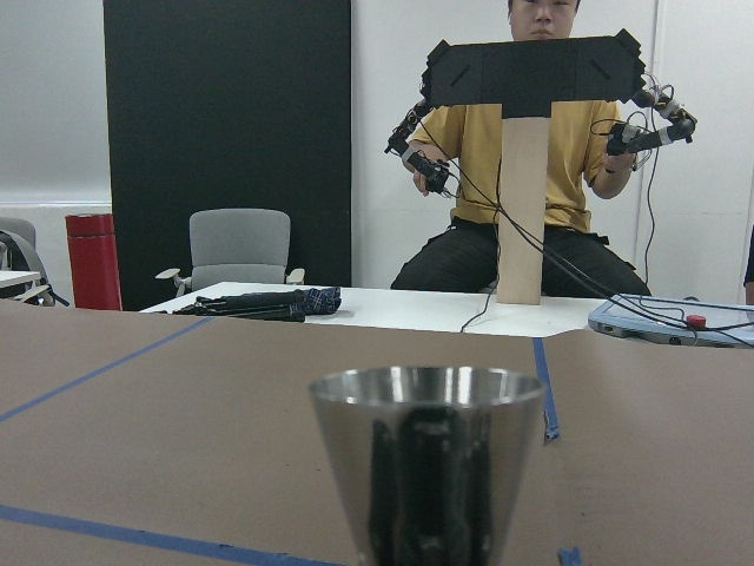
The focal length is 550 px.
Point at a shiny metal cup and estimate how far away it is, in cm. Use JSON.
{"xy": [402, 445], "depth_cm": 19.6}
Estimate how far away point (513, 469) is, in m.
0.22
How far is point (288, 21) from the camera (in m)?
2.31
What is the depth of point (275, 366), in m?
0.53
